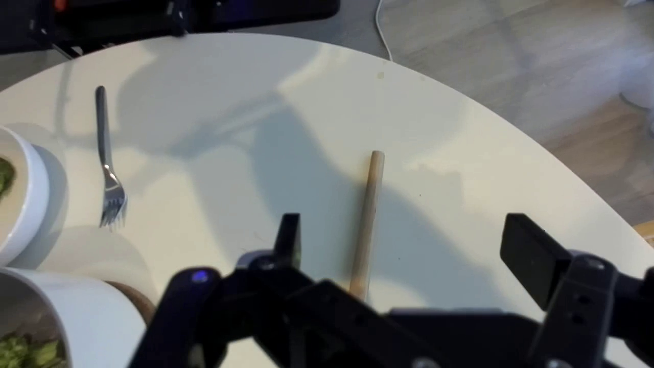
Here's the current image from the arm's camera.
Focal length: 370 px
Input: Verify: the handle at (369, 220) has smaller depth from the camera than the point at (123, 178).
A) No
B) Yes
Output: B)
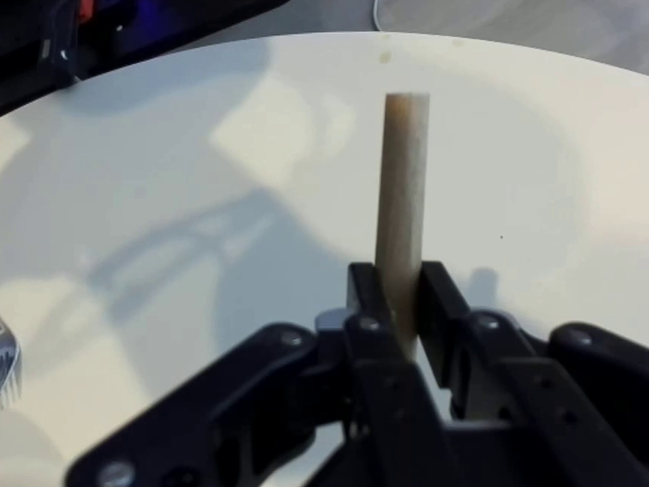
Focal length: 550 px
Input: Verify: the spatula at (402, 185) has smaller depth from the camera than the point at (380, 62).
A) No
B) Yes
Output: B)
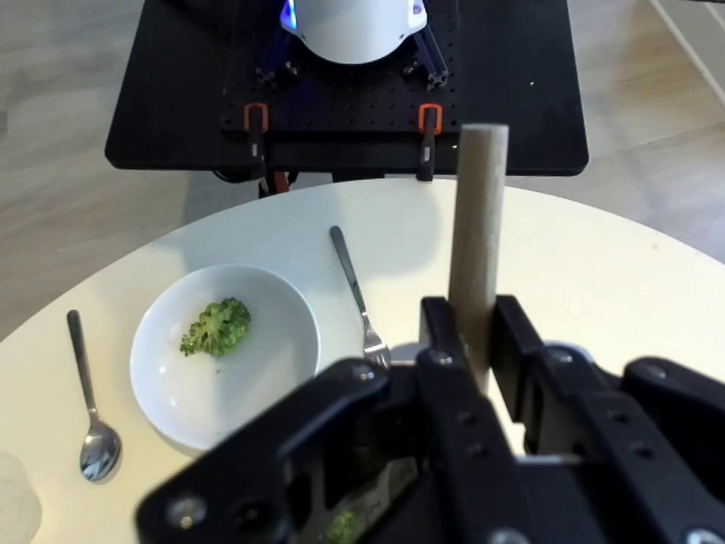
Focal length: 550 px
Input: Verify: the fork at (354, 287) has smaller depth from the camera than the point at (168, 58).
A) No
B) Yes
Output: B)
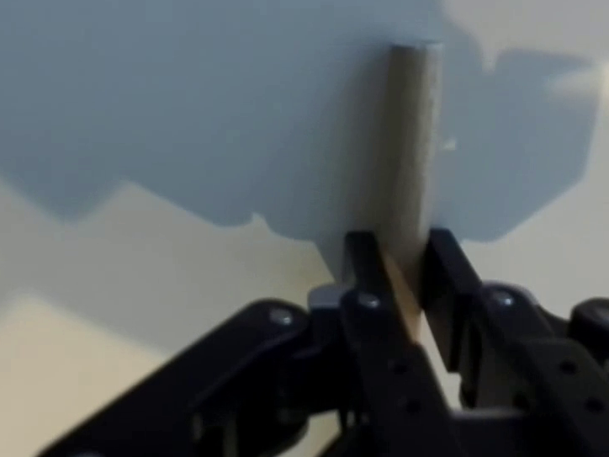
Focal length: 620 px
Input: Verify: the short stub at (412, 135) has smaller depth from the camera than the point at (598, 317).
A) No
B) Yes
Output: A)
